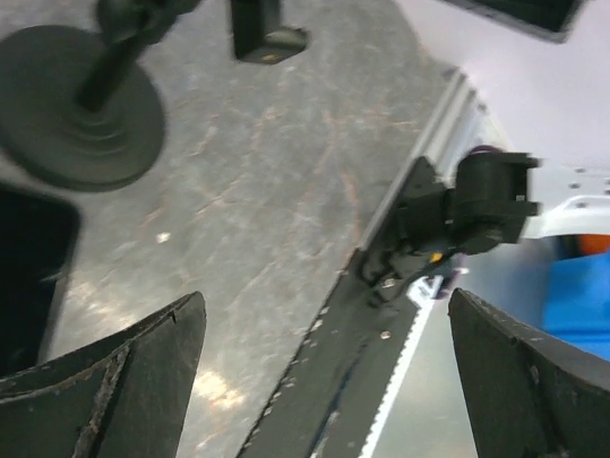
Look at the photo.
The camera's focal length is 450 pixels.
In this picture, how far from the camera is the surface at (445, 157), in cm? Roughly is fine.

~60 cm

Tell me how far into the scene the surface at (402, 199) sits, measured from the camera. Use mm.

~503 mm

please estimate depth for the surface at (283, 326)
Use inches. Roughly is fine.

~15 in

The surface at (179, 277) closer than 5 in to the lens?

no

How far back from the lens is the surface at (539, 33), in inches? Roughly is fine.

~6 in

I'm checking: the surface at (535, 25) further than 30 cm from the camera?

no

